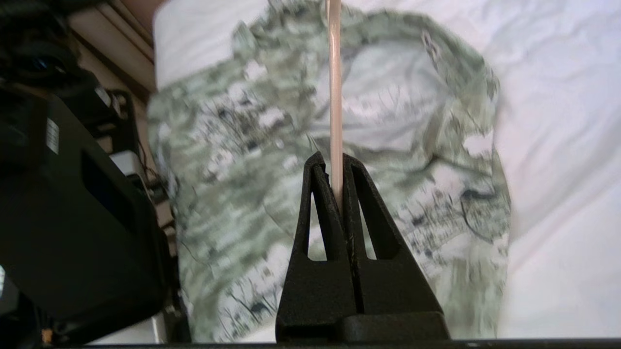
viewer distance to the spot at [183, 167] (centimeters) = 51
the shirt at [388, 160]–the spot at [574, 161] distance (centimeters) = 18
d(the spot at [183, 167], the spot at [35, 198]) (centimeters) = 25
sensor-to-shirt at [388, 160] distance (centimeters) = 38
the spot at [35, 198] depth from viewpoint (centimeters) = 26
